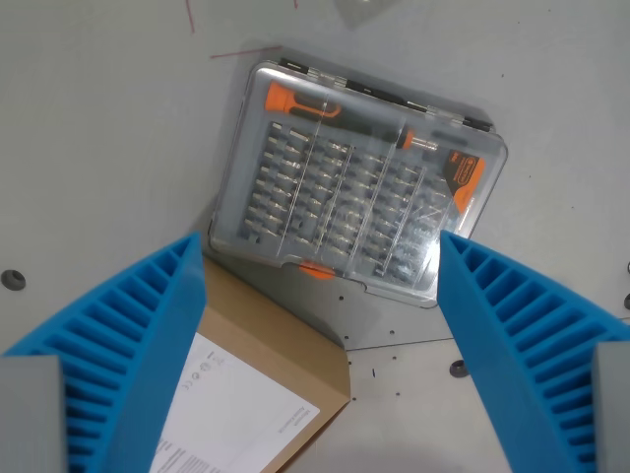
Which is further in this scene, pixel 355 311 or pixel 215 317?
pixel 355 311

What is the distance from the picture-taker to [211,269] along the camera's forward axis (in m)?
0.43

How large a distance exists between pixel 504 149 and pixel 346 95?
10.8 cm

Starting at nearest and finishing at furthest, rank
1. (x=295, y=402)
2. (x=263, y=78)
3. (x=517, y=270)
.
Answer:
(x=517, y=270) → (x=263, y=78) → (x=295, y=402)

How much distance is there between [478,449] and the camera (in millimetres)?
520

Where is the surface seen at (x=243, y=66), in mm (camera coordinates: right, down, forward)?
(-48, -113, 383)

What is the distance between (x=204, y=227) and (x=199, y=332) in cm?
8.1

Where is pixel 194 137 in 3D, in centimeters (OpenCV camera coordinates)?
(-8.3, -7.1, 40.2)

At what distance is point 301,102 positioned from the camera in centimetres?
37.4

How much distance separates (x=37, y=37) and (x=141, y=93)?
6.9cm

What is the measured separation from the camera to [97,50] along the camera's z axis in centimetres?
37.8

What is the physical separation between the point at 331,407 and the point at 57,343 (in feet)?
1.10

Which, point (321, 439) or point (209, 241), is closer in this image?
point (209, 241)

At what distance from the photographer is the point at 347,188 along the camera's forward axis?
1.303 ft

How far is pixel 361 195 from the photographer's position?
1.309 feet

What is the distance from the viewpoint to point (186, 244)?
142 millimetres

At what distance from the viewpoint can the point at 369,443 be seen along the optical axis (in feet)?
1.70

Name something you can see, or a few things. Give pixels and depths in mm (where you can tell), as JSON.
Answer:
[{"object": "grey worktop", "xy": [98, 148], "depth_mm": 404}, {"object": "clear plastic screwdriver bit case", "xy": [359, 182]}, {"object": "brown cardboard box", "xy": [261, 335], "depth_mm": 402}]
